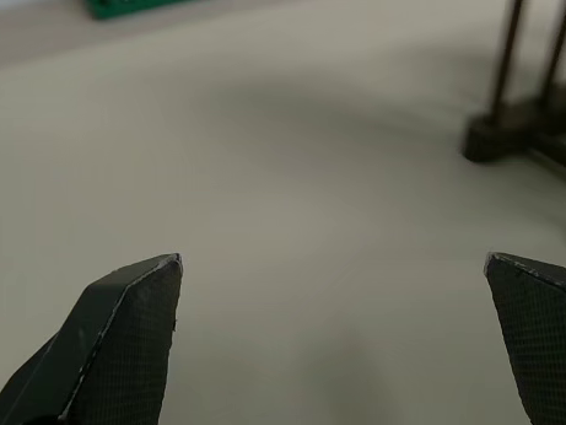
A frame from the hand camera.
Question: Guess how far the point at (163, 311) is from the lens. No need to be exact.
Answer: I'd say 4 in.

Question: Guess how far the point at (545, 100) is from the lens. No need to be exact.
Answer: I'd say 11 in.

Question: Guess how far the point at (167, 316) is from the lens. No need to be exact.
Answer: I'd say 4 in.

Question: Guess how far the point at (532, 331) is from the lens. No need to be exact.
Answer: I'd say 3 in.

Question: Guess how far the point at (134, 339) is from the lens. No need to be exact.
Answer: I'd say 3 in.

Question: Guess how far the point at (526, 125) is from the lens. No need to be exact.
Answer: I'd say 10 in.

